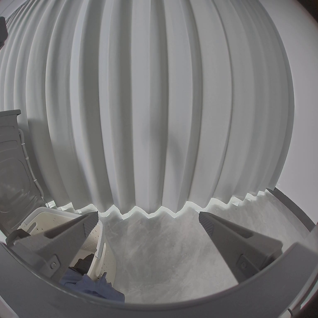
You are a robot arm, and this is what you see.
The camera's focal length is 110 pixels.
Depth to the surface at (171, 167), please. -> 68.0 cm.
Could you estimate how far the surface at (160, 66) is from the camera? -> 44.8 cm.
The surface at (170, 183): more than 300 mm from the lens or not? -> Yes.
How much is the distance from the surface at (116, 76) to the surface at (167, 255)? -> 99.2 cm.
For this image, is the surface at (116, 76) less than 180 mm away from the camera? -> No.
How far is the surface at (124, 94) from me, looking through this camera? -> 49.6 cm.
